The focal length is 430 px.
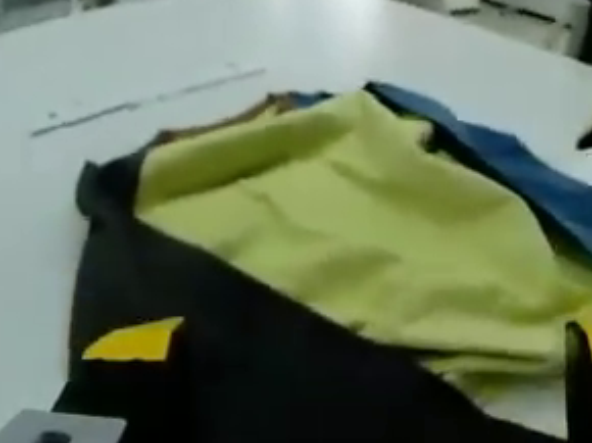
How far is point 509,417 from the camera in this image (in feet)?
0.548

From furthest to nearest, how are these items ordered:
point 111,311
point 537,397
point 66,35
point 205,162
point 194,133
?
1. point 66,35
2. point 194,133
3. point 205,162
4. point 111,311
5. point 537,397

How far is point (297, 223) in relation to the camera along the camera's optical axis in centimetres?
27.5

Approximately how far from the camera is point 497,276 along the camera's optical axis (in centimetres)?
22.2

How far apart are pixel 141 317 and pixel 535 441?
0.625 feet

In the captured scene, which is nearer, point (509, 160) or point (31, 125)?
point (509, 160)

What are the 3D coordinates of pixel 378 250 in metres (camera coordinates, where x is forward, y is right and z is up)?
(0.244, 0.046, -0.017)

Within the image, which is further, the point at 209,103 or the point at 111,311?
the point at 209,103

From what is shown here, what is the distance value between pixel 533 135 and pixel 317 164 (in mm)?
215

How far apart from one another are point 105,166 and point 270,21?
1.628 ft

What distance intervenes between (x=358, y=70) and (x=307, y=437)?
1.421ft

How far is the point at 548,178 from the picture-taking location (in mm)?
302

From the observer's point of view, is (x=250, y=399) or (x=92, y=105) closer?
(x=250, y=399)

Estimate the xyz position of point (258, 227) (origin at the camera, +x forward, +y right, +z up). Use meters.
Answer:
(0.271, -0.024, -0.004)

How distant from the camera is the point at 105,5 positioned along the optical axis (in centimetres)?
201.6

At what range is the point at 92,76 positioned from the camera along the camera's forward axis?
493 mm

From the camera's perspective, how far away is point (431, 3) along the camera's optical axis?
3756 mm

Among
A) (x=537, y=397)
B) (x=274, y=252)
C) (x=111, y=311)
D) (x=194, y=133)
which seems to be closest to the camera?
(x=537, y=397)

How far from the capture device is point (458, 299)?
20.5 centimetres

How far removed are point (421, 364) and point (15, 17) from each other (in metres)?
2.303

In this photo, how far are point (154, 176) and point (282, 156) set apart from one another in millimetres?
100

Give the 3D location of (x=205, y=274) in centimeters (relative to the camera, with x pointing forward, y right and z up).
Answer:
(22.5, -4.8, -2.9)

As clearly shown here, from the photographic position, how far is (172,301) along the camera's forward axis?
211 millimetres
